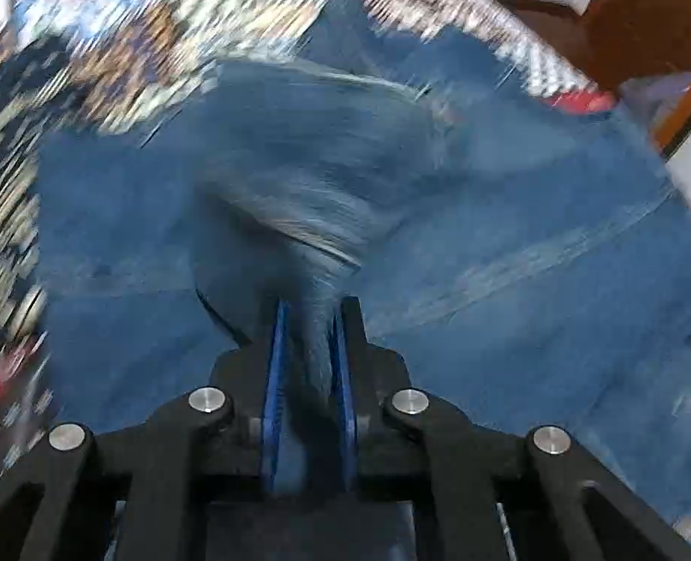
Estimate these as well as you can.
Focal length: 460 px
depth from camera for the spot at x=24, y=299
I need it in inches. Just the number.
7.6
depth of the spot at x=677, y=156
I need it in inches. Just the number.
43.0
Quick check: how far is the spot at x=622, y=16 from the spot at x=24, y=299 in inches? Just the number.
89.5
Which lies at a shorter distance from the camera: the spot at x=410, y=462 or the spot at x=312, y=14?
spot at x=410, y=462
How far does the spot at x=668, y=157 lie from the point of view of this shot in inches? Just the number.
44.5
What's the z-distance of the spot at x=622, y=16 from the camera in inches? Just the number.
60.6
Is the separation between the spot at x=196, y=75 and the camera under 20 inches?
Yes.
